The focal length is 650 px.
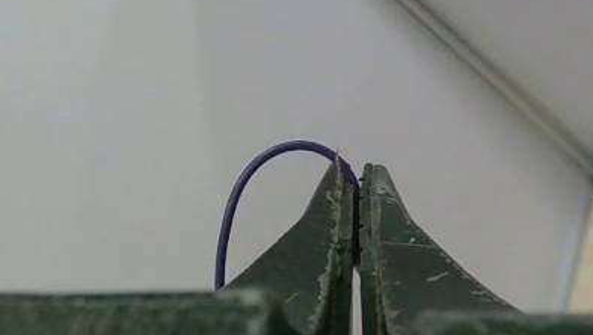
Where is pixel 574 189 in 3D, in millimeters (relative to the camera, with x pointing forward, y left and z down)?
(1062, -466, 38)

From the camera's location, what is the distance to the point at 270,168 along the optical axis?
0.815 meters

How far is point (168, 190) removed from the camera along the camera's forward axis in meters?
0.757

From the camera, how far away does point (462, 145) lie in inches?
38.41

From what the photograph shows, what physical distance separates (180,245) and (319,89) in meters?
0.284

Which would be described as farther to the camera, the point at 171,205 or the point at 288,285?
the point at 171,205

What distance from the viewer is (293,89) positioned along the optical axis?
870 millimetres

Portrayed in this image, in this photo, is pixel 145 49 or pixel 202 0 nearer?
pixel 145 49

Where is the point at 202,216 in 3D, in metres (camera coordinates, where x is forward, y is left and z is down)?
(0.768, 0.105, 0.054)

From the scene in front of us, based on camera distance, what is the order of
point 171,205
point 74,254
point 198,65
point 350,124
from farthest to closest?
point 350,124
point 198,65
point 171,205
point 74,254

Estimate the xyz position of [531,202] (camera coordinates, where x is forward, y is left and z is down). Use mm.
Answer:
(1009, -372, 56)

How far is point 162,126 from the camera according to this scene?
77.4 centimetres

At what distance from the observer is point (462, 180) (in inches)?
37.69

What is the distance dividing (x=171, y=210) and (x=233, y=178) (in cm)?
8.5

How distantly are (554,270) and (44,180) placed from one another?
2.388 ft

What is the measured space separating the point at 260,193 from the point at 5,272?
27.9cm

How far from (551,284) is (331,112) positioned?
429 millimetres

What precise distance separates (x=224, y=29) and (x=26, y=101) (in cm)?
25.7

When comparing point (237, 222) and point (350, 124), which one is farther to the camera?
point (350, 124)

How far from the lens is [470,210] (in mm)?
950

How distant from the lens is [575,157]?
3.506ft

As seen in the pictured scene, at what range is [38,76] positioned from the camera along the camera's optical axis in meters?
0.724

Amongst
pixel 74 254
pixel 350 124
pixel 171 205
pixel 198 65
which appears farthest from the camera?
pixel 350 124
